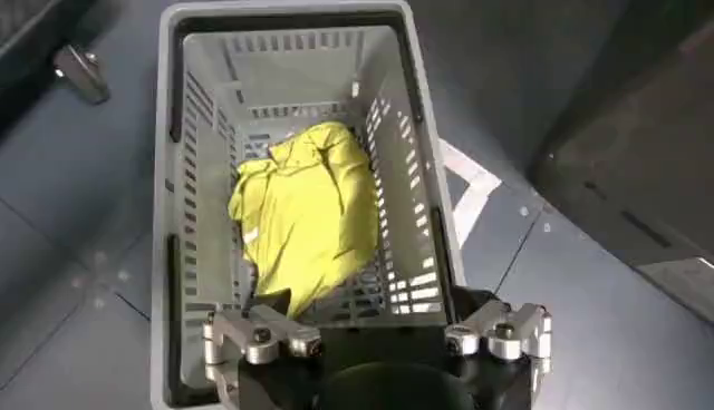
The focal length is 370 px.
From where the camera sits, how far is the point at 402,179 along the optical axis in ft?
1.576

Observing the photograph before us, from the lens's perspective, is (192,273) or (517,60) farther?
(517,60)

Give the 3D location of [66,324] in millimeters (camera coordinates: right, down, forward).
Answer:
(-434, 180, 550)

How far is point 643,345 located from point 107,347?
0.864 meters

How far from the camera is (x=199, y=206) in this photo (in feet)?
1.460

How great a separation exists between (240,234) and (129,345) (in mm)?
231

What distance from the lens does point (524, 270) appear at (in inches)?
25.70

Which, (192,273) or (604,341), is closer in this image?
(192,273)

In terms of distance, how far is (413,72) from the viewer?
42.6 centimetres

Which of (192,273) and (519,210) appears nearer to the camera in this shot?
(192,273)

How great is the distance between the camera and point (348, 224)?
0.556 metres

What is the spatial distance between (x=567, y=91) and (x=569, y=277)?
0.371 meters

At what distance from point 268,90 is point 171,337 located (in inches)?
14.62

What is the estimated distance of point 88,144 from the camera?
61.9 cm

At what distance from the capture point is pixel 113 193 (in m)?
0.601

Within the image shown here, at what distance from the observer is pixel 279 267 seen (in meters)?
0.524

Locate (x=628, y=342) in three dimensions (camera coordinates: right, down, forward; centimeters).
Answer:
(46.8, 23.4, 62.3)

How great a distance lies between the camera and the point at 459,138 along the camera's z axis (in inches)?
27.50

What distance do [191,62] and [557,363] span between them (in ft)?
2.348

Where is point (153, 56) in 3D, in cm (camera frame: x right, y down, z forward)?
(-37.0, -27.5, 67.2)

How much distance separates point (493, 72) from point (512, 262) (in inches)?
15.02
